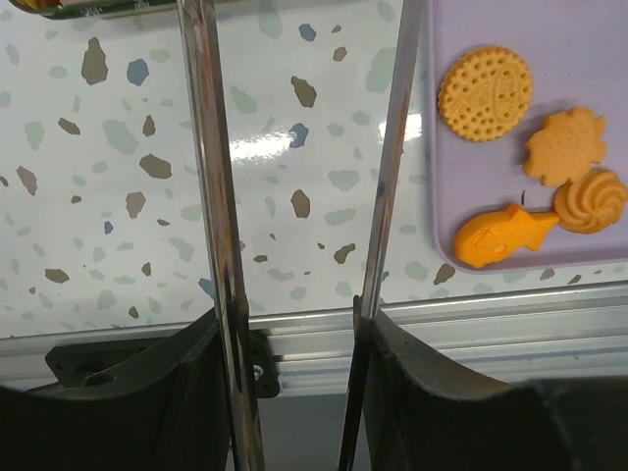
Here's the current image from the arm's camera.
Input: If the fingertips moved straight toward the swirl cookie at (590, 205) and could travel 4 in, would they fall short of it?
Output: Yes.
Input: Can you tell me if the round cookie at (485, 95) is right or left of the swirl cookie at (590, 205) in this shot?
Output: Left.
Input: In this photo, which way must the swirl cookie at (590, 205) travel vertically to reach the tray at (570, 39): up or down?
Output: Up.
